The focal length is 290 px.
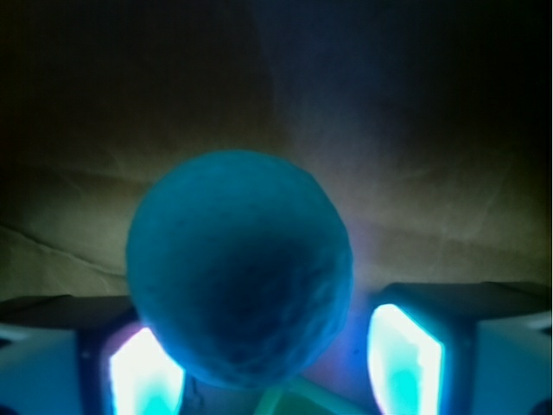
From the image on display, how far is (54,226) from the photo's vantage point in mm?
84

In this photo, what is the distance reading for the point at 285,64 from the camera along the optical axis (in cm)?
7.7

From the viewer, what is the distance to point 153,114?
0.081m

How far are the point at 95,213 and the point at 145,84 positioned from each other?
4.1 centimetres

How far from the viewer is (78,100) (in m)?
0.080

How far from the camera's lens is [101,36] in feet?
0.249

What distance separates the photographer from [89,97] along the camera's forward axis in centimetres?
8.0

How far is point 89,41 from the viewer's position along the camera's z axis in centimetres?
7.6

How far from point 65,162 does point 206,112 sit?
45mm

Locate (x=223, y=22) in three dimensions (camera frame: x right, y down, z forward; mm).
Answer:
(-11, -51, 75)

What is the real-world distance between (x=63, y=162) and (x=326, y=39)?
0.272 ft

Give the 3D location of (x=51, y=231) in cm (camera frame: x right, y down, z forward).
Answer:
(-6.5, 0.6, 8.4)

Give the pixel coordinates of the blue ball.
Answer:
[239,269]

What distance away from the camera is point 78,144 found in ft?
0.266
